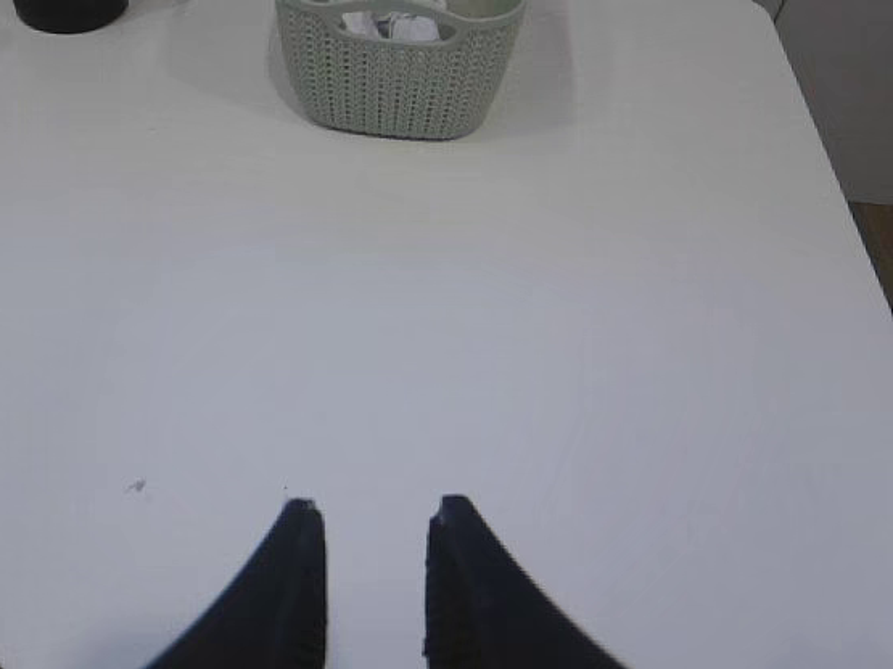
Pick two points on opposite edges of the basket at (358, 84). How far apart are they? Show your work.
Physical size ≈ 13.1 cm
Opposite edges: (288, 69), (504, 69)
Size in pixels = 504 − 288 = 216 px
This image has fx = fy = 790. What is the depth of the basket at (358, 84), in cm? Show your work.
Distance from the camera = focal length × physical size ÷ size in pixels = 790 × 13.1 ÷ 216 = 47.9 cm
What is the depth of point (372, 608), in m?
0.328
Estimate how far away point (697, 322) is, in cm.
43.1
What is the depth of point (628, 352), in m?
0.416
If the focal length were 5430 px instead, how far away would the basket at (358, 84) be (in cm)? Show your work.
Distance from the camera = focal length × physical size ÷ size in pixels = 5430 × 13.1 ÷ 216 = 329.3 cm
